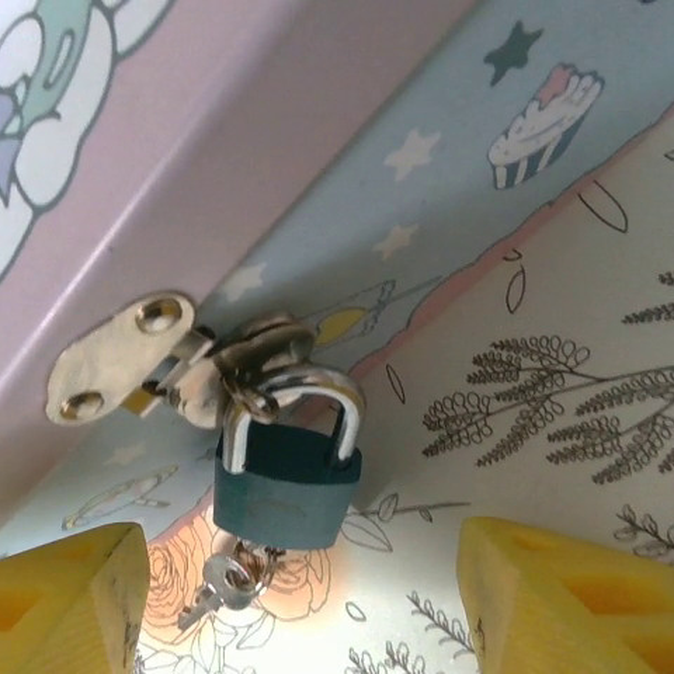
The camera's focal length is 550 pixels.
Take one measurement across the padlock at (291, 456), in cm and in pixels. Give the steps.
Physical size: about 2.5 cm
Edge pixels: (217, 453), (361, 460)
Apparent size = sqrt((361 - 217)^2 + (460 - 453)^2) = 144 px
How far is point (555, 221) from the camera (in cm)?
9.5
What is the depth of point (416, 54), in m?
0.047
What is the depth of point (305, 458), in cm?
8.9
